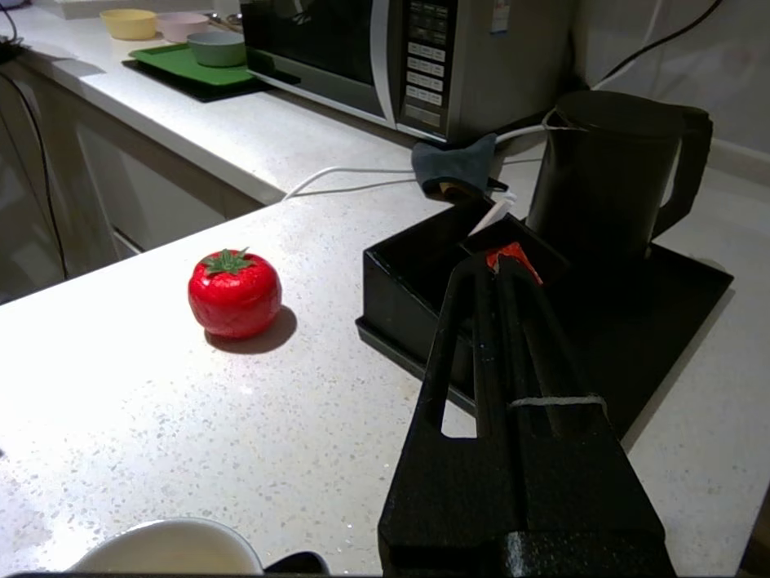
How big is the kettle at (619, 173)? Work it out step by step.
True span ≈ 16.1 cm
Edge pixels: (601, 261), (636, 96)
Span in the image = sqrt((636 - 601)^2 + (261 - 96)^2) = 169 px
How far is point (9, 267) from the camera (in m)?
1.476
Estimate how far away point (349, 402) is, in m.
0.427
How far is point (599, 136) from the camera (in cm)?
45.2
